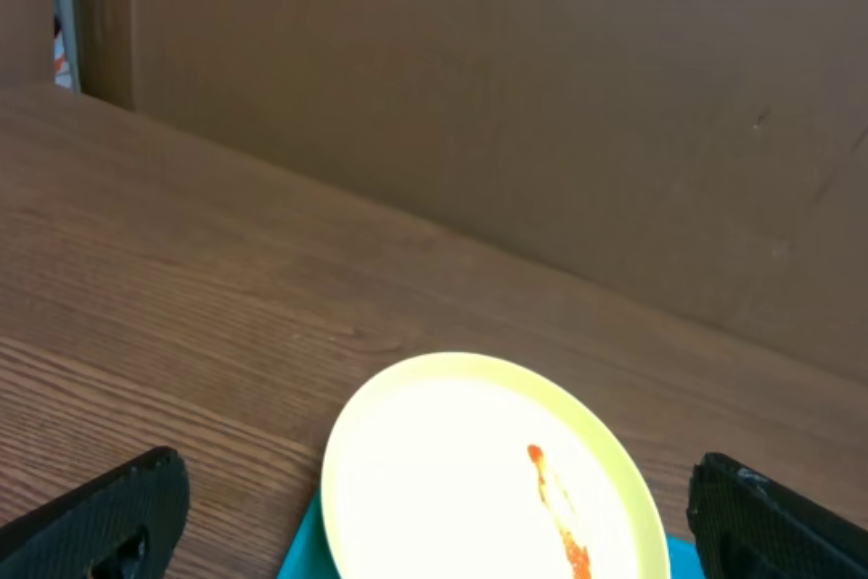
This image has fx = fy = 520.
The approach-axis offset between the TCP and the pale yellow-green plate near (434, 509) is 127 mm.
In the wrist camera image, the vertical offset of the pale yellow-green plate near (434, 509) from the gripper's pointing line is 153 mm down.
